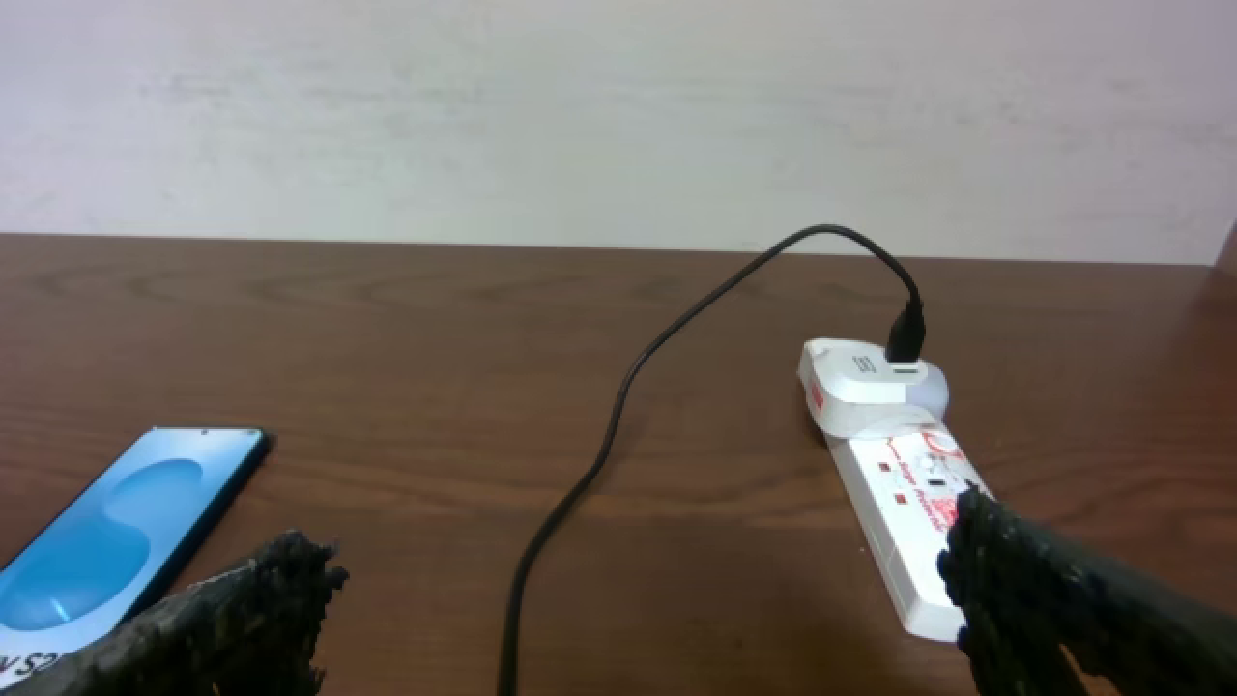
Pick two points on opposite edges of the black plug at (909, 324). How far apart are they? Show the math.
Actual span ≈ 3.4 cm
Endpoints: (899, 363), (916, 301)
Span in the image = √((916 - 899)² + (363 - 301)²) = 64 px
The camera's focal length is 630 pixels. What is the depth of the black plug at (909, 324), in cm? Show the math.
Depth = focal length · actual span / span in the image = 630 · 3.4 / 64 = 33.5 cm
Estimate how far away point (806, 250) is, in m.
0.613
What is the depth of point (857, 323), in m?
0.497
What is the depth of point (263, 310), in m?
0.503
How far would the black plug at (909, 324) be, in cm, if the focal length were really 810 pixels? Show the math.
Depth = focal length · actual span / span in the image = 810 · 3.4 / 64 = 43.0 cm
